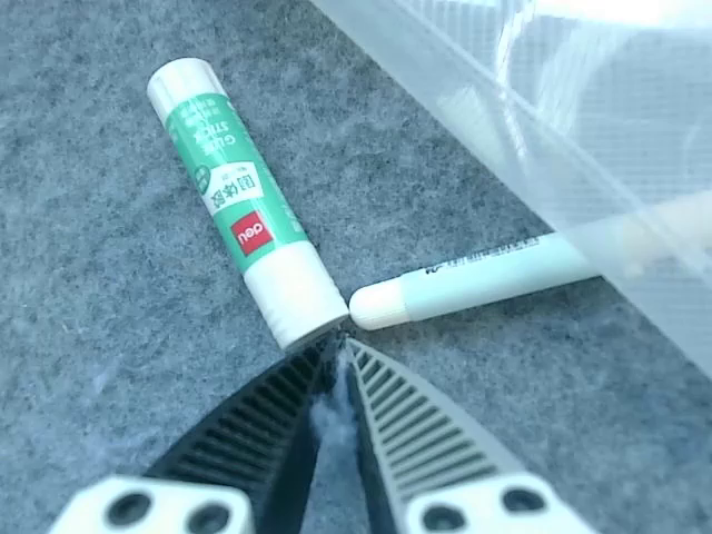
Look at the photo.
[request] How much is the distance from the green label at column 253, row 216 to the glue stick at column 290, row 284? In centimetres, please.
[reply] 1.9 centimeters
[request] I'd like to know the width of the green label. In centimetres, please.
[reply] 1.8 centimeters
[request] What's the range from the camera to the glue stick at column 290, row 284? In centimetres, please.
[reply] 12.2 centimeters
